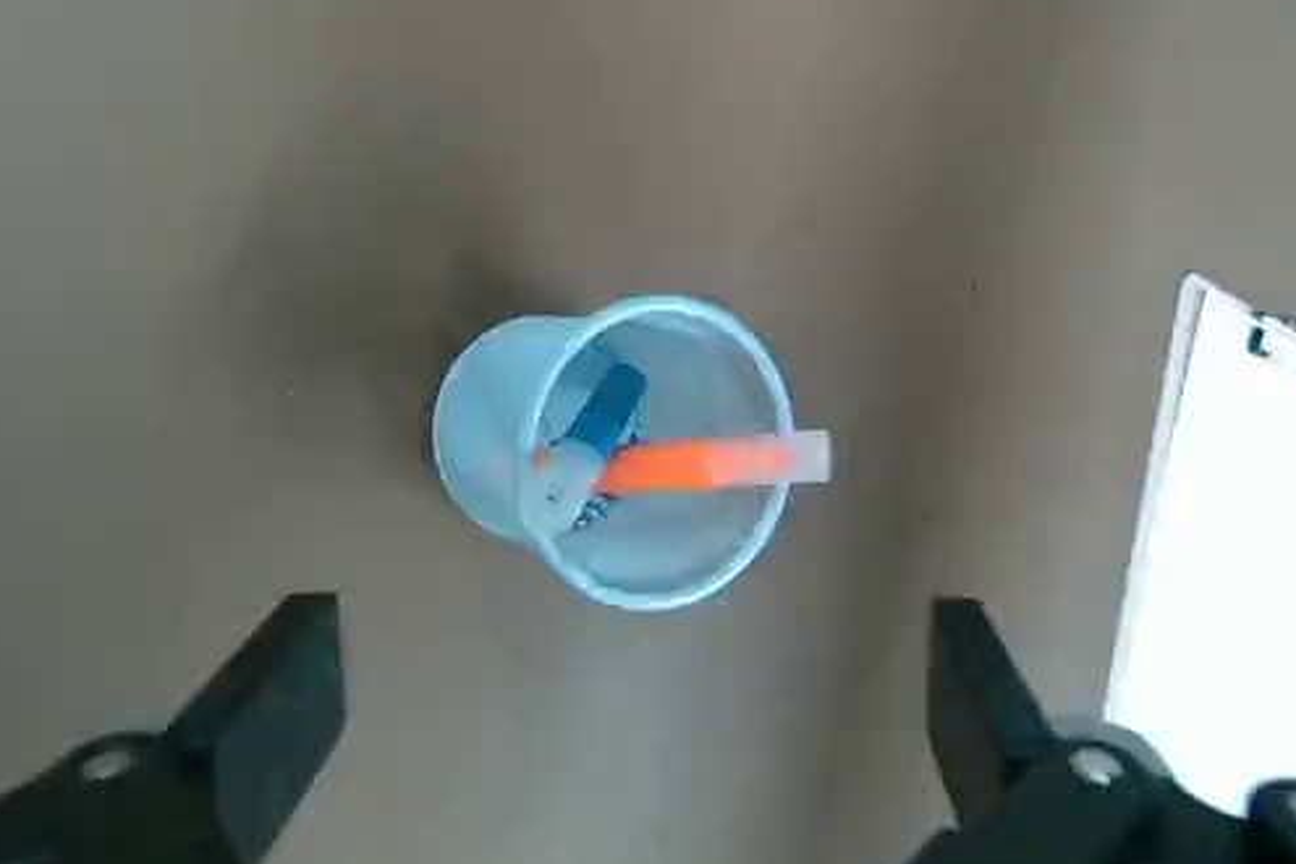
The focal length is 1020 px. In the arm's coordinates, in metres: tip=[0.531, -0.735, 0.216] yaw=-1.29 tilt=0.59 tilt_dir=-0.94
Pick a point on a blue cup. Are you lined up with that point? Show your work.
Blue cup: pixel (485, 428)
Where the gripper would land: (337, 472)
Gap right in the image ~ 0.034 m
Gap up in the image ~ 0.016 m
Image right, in the arm's axes = (cos(yaw), sin(yaw)) = (cos(-1.29), sin(-1.29)) = (0.277, -0.961)
Image up, in the arm's axes = (-sin(yaw), cos(yaw)) = (0.961, 0.277)
Move = gap right * image right + gap up * image up = 0.034 * (0.277, -0.961) + 0.016 * (0.961, 0.277) = (0.025, -0.028) m
Goal = tip + move = (0.531, -0.735) + (0.025, -0.028) = (0.556, -0.763) m
Distance to move = sqrt(0.025**2 + (-0.028)**2) = 0.038 m
Lined up (within 0.02 m)? 0.038 >= 0.02, so no
